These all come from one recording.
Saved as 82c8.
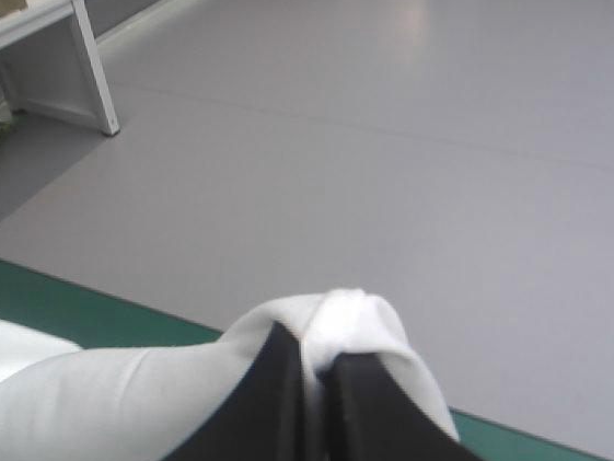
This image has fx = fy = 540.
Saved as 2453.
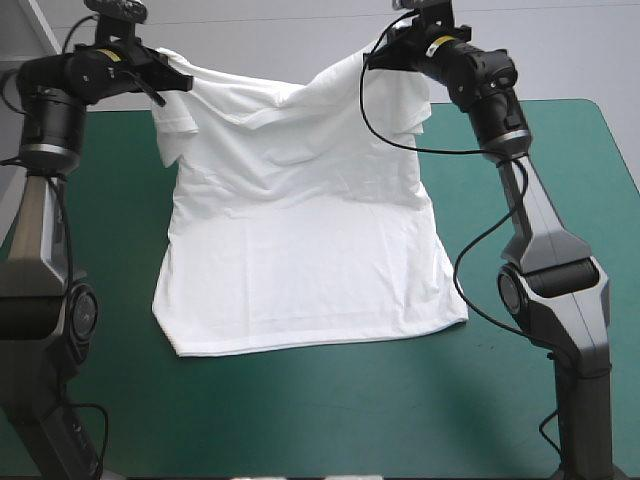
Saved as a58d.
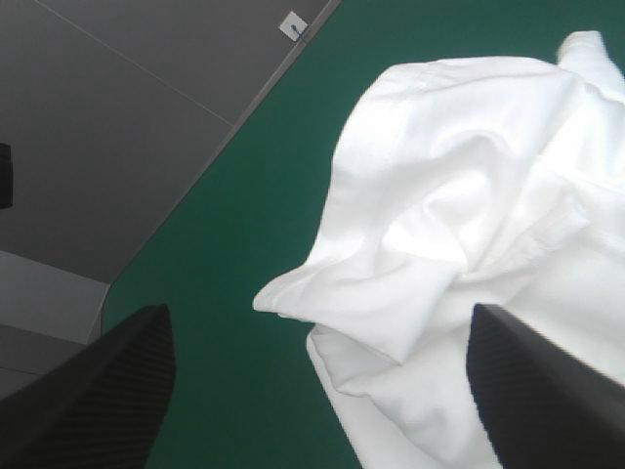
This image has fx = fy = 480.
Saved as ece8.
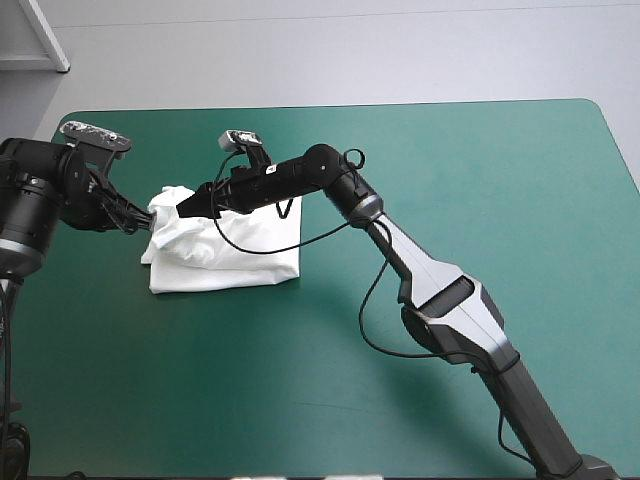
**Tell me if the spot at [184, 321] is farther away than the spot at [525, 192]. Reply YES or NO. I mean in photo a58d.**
YES

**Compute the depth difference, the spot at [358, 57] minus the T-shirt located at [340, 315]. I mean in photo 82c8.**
About 2.62 m further away.

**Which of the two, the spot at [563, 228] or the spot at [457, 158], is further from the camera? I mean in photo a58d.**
The spot at [457, 158] is the more distant one.

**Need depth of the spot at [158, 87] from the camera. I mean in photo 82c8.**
2.56 m.

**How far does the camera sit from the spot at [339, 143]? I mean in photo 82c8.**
Roughly 2.11 m from the viewpoint.

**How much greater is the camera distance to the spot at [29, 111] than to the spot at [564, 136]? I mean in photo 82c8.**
That's about 0.32 m.

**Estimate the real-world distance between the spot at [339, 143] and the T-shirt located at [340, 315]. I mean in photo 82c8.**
Approximately 2.04 m.

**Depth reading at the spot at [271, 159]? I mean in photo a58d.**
It's 0.45 m away.

